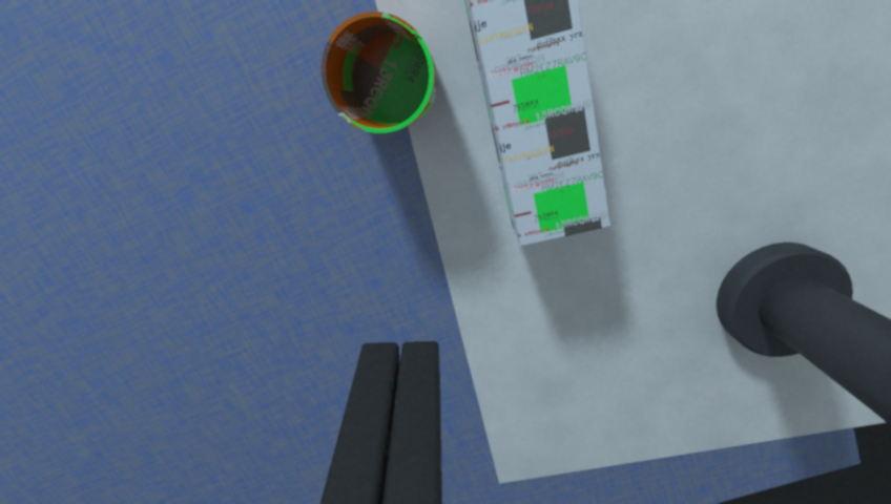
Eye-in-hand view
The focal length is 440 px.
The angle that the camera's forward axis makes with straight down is 18°.
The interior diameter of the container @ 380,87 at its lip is 5.8 cm.
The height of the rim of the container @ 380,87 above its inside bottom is 6.0 cm.
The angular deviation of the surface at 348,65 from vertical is 2°.
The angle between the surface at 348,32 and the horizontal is 89°.
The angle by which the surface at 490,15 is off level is 0°.
